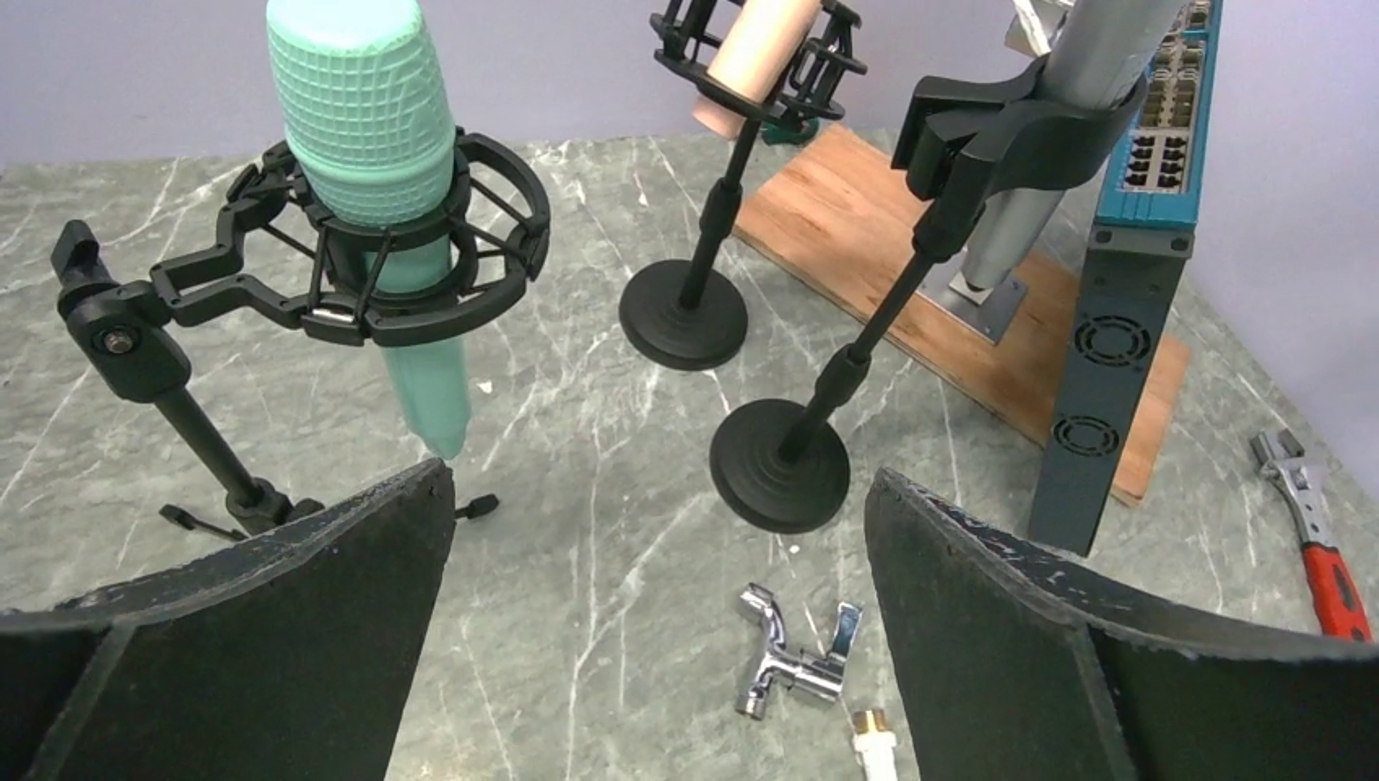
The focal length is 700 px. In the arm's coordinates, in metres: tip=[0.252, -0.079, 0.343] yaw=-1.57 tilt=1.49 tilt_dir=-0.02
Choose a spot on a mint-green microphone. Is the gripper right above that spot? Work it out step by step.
Mint-green microphone: pixel (366, 124)
Spot straight below the gripper: (559, 732)
Gap right in the picture ≈ -0.081 m
Gap up in the picture ≈ 0.088 m
Picture right, in the arm's axes = (cos(yaw), sin(yaw)) = (cos(-1.57), sin(-1.57)) = (0.001, -1.000)
Picture up, in the arm's axes = (-sin(yaw), cos(yaw)) = (1.000, 0.001)
Move = gap right * picture right + gap up * picture up = -0.081 * (0.001, -1.000) + 0.088 * (1.000, 0.001) = (0.088, 0.081) m
Goal = tip + move = (0.252, -0.079) + (0.088, 0.081) = (0.340, 0.002) m
Distance to move = sqrt(0.088^2 + 0.081^2) = 0.120 m
Lined up (within 0.02 m)? 0.120 >= 0.02, so no
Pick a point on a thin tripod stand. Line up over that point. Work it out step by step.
Thin tripod stand: pixel (204, 440)
Spot straight below the gripper: (559, 732)
Gap right in the picture ≈ -0.147 m
Gap up in the picture ≈ 0.056 m
Picture right, in the arm's axes = (cos(yaw), sin(yaw)) = (cos(-1.57), sin(-1.57)) = (0.001, -1.000)
Picture up, in the arm's axes = (-sin(yaw), cos(yaw)) = (1.000, 0.001)
Move = gap right * picture right + gap up * picture up = -0.147 * (0.001, -1.000) + 0.056 * (1.000, 0.001) = (0.056, 0.147) m
Goal = tip + move = (0.252, -0.079) + (0.056, 0.147) = (0.308, 0.068) m
Distance to move = sqrt(0.056^2 + 0.147^2) = 0.157 m
Already lined up (within 0.02 m)? 0.157 >= 0.02, so no
